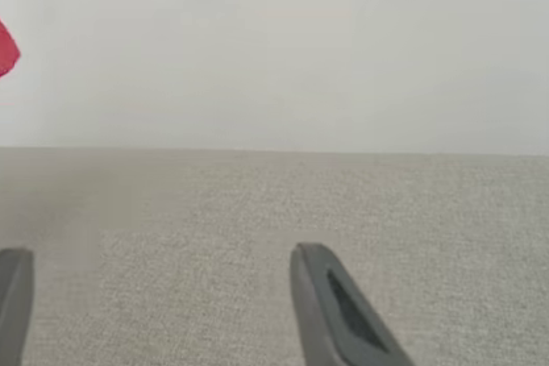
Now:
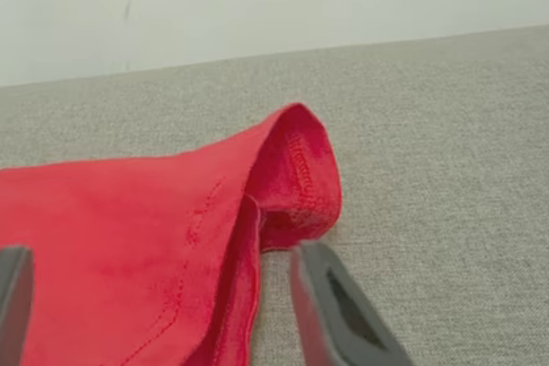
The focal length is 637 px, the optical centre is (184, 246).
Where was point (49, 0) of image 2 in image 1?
[237, 68]
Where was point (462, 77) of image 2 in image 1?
out of view
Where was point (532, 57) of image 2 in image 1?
out of view
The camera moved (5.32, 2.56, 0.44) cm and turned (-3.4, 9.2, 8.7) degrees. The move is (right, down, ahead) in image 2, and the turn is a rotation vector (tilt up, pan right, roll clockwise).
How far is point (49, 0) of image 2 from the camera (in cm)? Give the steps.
Same point in image 1: (237, 68)
Lens distortion: small
With the camera's turn undone = (237, 68) rotated by (3.4, -9.2, -8.7) degrees = (104, 28)
Parallax in x = 104 - 49 = 55 px
Pixels from centre = 104 - 184 = -80 px
Depth = (focal length * move right - pixels from centre * move ahead) / parallax = (637 * 5.32 - (-80) * 0.44) / 55 = (3388.84 - (-35.2)) / 55 = 3424.04 / 55 = 62.3 cm
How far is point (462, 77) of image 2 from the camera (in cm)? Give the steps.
Same point in image 1: out of view, so can't triangulate
Depth by eye: about 36.0 cm
